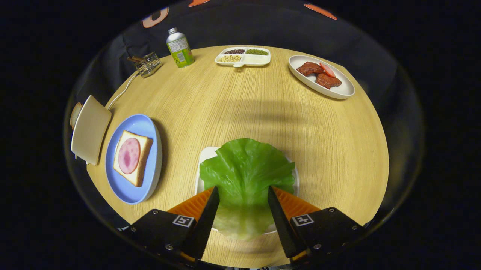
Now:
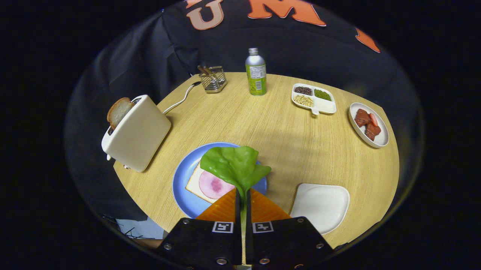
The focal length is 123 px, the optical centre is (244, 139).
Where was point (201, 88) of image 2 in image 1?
[140, 75]
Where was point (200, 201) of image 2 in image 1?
[125, 182]
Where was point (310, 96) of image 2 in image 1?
[240, 54]
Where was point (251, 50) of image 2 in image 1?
[170, 30]
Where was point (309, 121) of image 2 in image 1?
[232, 76]
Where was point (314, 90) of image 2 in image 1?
[247, 50]
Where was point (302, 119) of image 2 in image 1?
[223, 76]
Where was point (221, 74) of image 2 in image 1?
[155, 58]
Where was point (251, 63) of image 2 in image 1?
[170, 40]
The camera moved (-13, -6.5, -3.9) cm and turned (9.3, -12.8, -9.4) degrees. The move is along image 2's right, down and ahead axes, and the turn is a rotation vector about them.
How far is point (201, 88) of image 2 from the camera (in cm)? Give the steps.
Same point in image 1: (140, 75)
Lens distortion: too large to triangulate
Depth by eye ≈ 52.6 cm
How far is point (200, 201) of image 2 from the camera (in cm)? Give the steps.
Same point in image 1: (125, 182)
Lens distortion: too large to triangulate
Depth by eye ≈ 21.8 cm
